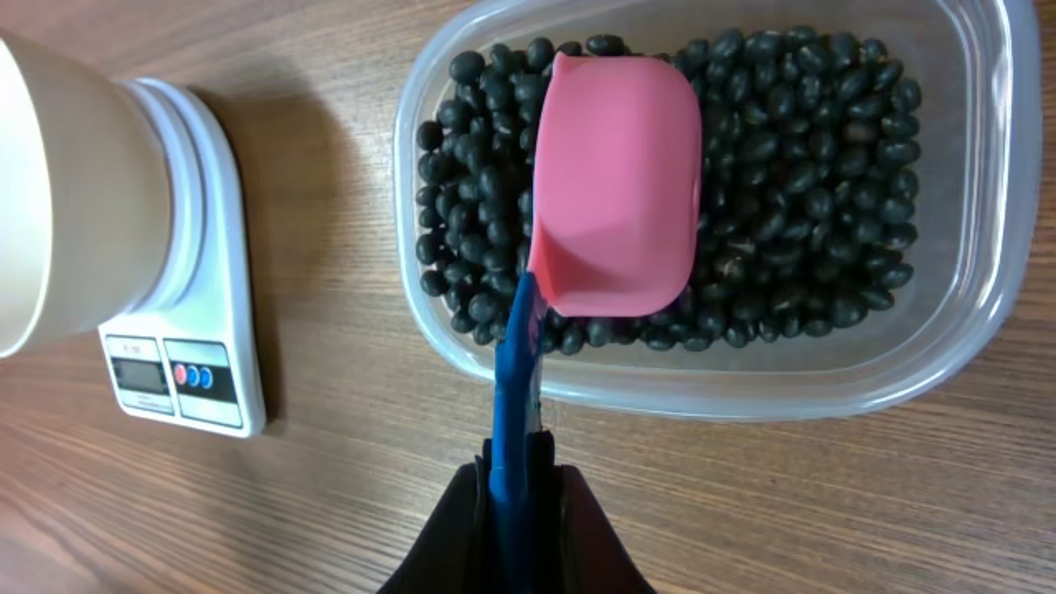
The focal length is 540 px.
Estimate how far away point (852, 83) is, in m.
0.146
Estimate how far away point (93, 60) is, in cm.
38.6
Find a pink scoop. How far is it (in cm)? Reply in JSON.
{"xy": [617, 147], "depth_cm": 12.6}
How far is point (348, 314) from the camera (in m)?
0.293
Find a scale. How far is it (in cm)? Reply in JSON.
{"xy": [177, 340], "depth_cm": 33.4}
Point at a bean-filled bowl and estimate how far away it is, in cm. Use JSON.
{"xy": [837, 372], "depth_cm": 13.1}
